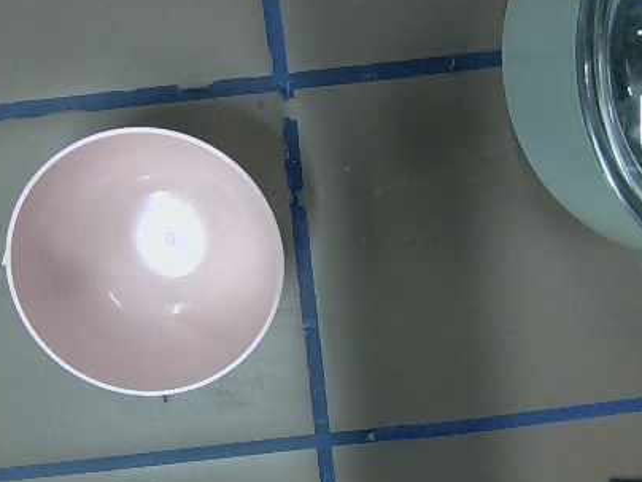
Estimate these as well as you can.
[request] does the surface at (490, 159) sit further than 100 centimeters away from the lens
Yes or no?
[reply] No.
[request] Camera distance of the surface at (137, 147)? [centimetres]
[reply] 41
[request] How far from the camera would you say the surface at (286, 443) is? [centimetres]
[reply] 50
